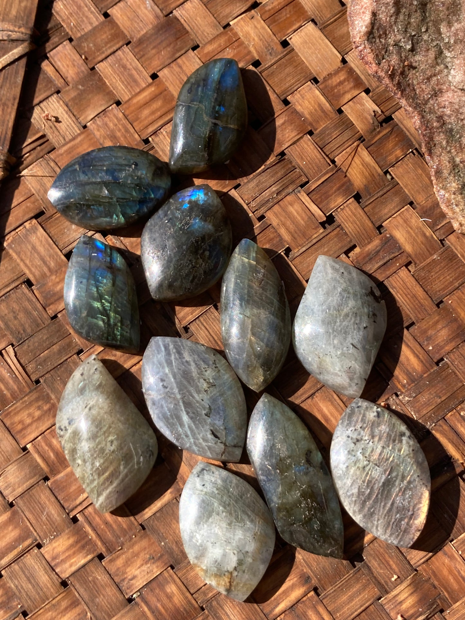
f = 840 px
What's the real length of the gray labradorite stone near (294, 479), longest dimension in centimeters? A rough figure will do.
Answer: About 4cm
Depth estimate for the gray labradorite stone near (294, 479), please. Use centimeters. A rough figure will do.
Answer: About 22cm
